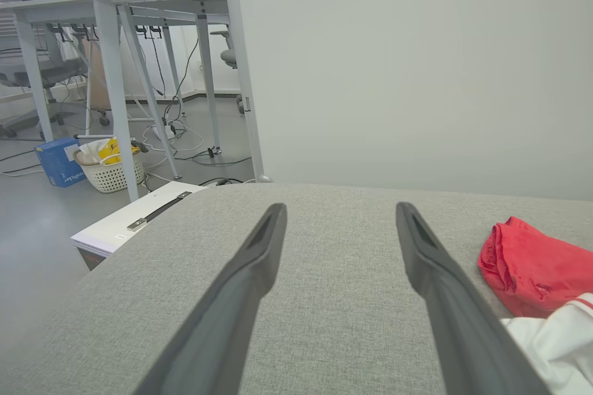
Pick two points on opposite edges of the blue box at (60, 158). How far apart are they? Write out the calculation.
Actual size ≈ 21.5 cm
Edges: (55, 140), (69, 184)
Apparent size = sqrt((69 - 55)^2 + (184 - 140)^2) = 46 px
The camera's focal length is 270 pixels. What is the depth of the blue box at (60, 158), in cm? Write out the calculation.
Depth = focal length * actual size / apparent size = 270 * 21.5 / 46 = 126.2 cm
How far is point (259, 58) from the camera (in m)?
0.616
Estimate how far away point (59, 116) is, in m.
2.170
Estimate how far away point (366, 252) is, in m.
0.305
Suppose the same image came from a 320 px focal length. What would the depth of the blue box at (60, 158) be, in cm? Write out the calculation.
Depth = focal length * actual size / apparent size = 320 * 21.5 / 46 = 149.6 cm
